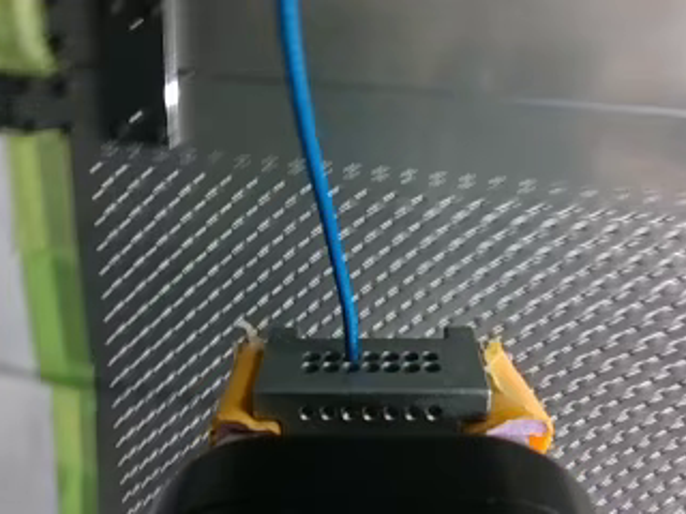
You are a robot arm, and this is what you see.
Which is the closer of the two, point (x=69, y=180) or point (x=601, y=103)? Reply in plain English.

Measured from the camera, the closer of point (x=69, y=180) and point (x=601, y=103) is point (x=601, y=103).

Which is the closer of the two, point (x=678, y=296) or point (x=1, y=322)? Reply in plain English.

Measured from the camera, the closer of point (x=678, y=296) and point (x=1, y=322) is point (x=678, y=296).

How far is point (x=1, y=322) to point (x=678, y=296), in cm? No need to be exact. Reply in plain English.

From point (x=1, y=322) to point (x=678, y=296) it is 53 centimetres.

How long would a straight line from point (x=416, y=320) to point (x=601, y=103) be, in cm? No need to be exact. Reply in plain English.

The real-world distance between point (x=416, y=320) and point (x=601, y=103) is approximately 19 centimetres.

